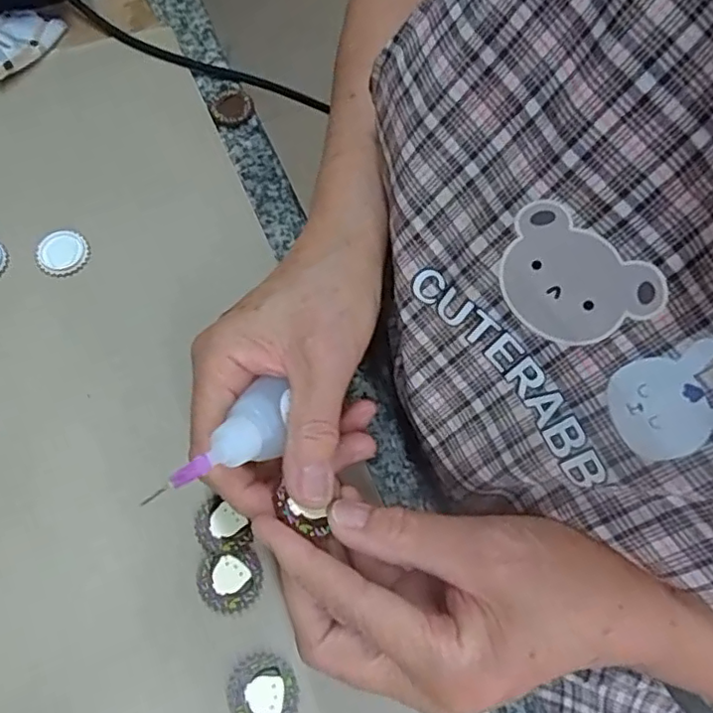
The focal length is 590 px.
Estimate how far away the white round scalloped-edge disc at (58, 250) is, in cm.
33.4
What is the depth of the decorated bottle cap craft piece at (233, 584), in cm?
26.3
